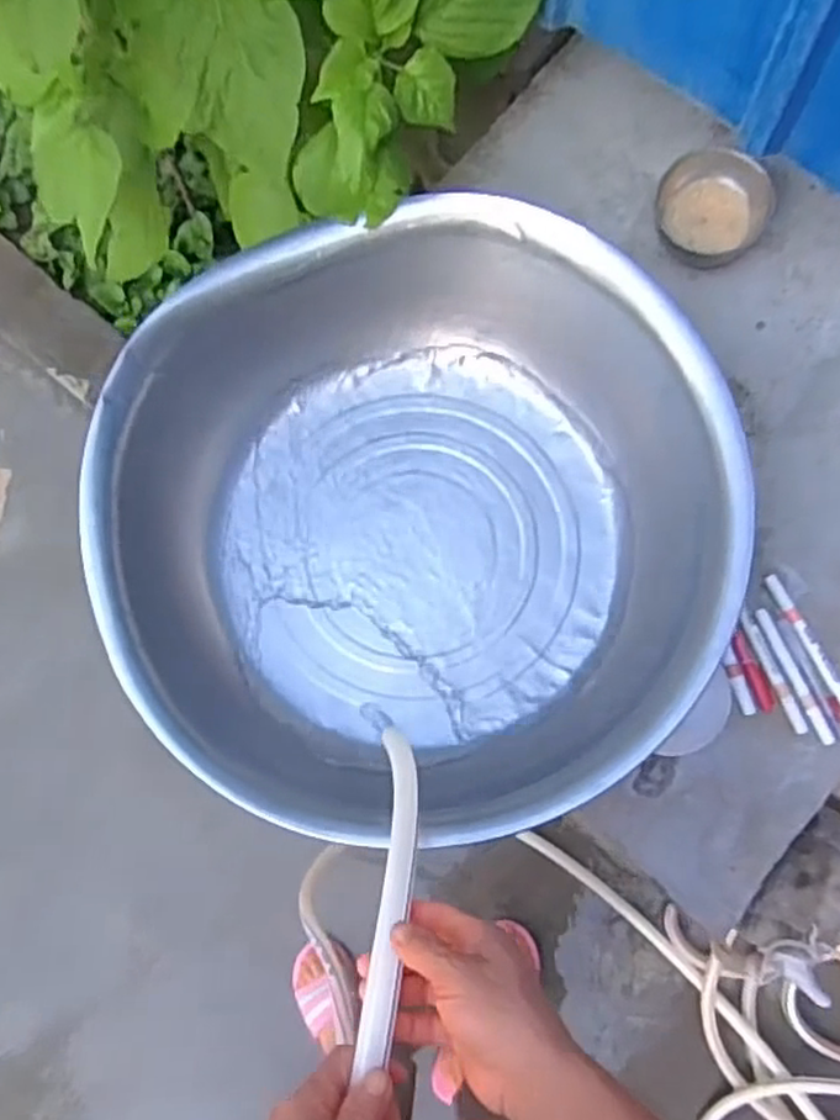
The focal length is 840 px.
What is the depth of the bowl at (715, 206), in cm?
84.3
